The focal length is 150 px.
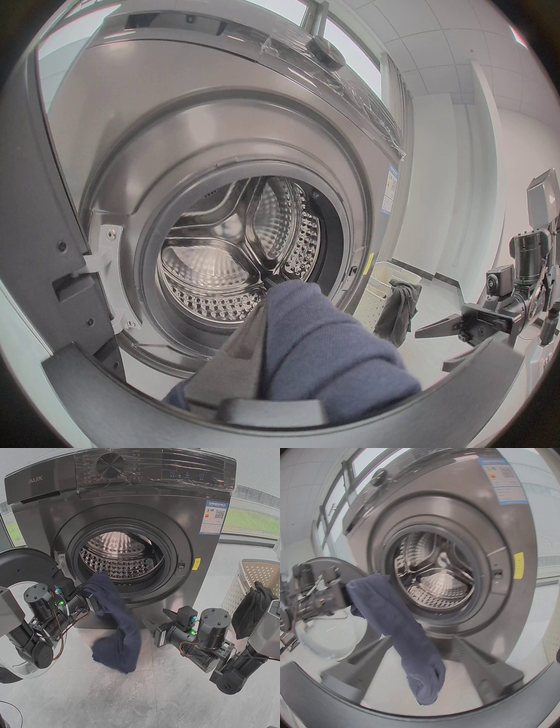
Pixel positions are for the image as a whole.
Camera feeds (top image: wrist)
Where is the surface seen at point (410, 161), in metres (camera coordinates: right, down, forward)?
(1.890, -0.901, 1.666)

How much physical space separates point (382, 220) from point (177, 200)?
37.1cm

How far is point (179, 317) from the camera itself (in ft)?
0.59

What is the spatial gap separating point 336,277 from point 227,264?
1.133 ft

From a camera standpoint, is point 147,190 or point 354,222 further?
point 354,222

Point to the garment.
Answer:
(327, 350)

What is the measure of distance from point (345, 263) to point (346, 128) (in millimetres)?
227

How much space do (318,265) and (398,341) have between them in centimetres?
51.5

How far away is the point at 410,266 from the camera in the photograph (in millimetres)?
1769

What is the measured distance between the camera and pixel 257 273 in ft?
1.75

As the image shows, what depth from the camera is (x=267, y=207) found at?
1.646 feet

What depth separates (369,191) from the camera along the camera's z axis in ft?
0.81

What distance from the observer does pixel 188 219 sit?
0.38 meters

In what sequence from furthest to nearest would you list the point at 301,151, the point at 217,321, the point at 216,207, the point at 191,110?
the point at 216,207 > the point at 217,321 > the point at 301,151 > the point at 191,110

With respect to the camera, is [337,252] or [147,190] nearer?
[147,190]

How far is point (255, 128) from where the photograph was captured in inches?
5.48

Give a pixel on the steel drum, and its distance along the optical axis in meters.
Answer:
[233, 262], 0.476 meters

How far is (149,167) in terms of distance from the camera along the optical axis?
0.335ft

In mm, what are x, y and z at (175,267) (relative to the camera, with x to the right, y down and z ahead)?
(-310, 129, 384)
